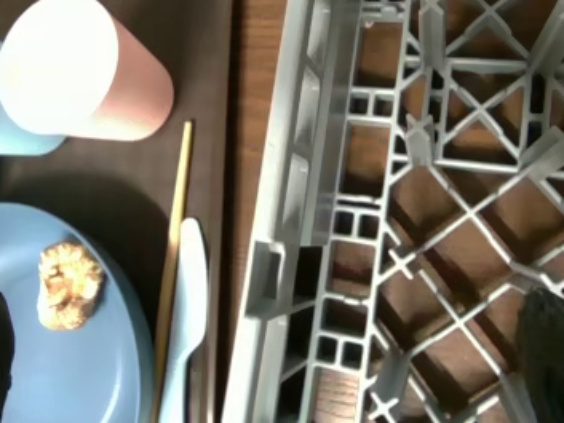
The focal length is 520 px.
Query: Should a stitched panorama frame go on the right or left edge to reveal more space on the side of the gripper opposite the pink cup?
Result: Right
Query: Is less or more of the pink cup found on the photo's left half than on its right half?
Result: More
